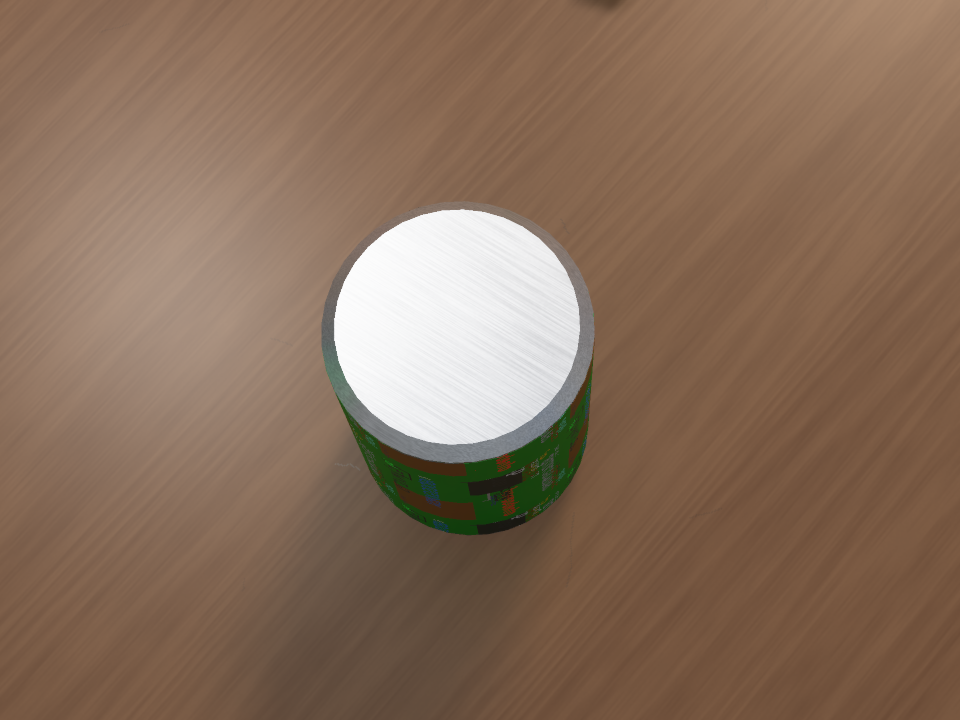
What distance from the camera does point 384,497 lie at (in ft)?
1.91

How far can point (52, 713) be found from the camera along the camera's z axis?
0.57 metres

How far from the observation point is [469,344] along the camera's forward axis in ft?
1.58

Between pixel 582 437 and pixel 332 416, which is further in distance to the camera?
pixel 332 416

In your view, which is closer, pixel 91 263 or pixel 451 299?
pixel 451 299

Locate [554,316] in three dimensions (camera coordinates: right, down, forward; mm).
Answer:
(20, -12, 482)

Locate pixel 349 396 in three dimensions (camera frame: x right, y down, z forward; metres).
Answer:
(-0.035, 0.010, 0.479)

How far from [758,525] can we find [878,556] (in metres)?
0.04

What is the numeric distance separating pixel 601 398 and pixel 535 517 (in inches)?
1.77

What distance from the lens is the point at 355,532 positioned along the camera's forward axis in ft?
1.90

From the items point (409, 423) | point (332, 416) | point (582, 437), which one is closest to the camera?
point (409, 423)

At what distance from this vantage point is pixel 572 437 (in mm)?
519

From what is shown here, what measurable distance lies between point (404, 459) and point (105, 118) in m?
0.21

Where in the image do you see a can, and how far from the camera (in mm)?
[463,364], 479 mm

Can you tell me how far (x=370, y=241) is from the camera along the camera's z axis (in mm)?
491

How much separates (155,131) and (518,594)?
20.4 cm

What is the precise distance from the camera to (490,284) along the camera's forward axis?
1.591 feet

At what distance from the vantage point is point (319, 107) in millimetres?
622
